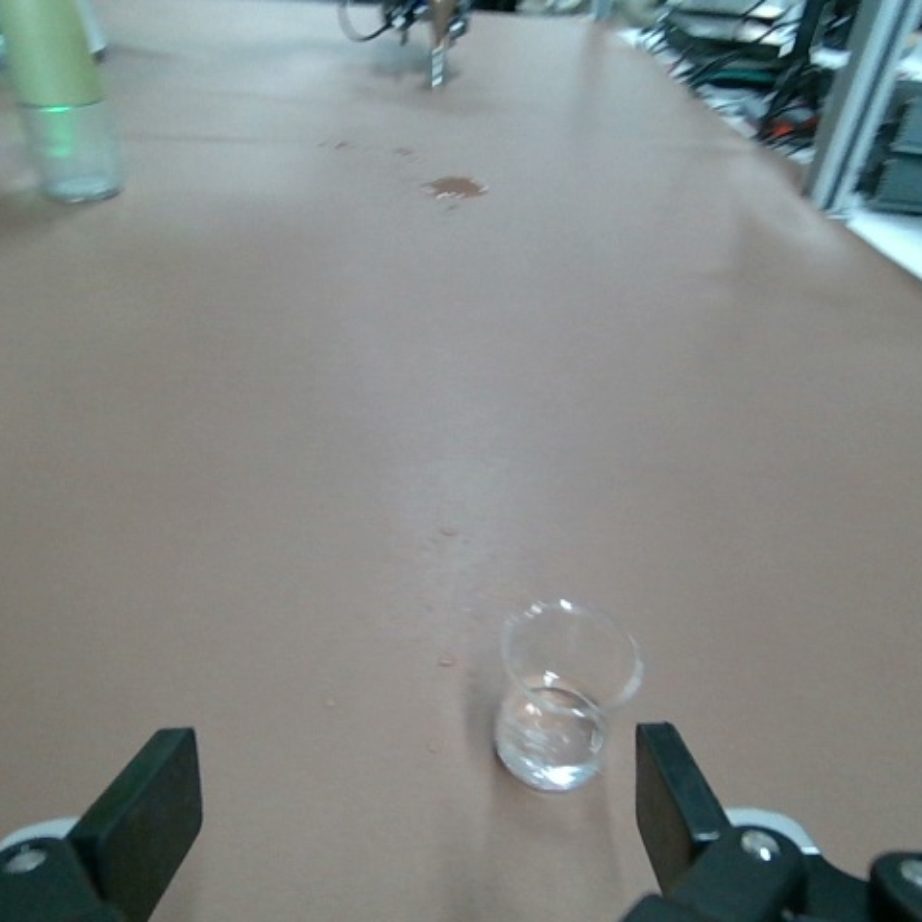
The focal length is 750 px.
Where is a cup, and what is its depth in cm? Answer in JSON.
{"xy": [573, 667], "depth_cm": 33.6}
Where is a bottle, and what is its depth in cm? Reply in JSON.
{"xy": [70, 125], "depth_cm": 65.7}
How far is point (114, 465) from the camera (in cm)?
41.9
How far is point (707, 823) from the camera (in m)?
0.11
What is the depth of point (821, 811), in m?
0.29
